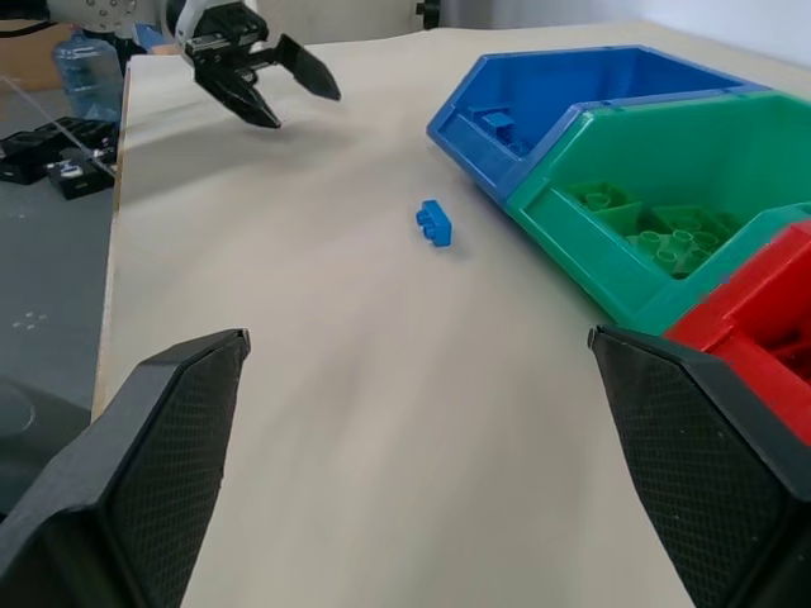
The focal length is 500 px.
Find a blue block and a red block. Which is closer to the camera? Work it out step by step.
Blue block: pixel (432, 218), depth ≈ 29.6 cm
Red block: pixel (753, 322), depth ≈ 18.3 cm
Comparison: 18.3 < 29.6
Closer: red block
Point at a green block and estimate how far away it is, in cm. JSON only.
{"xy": [654, 196], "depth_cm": 29.8}
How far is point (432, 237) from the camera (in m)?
0.30
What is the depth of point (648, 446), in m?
0.08
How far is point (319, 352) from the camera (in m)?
0.23
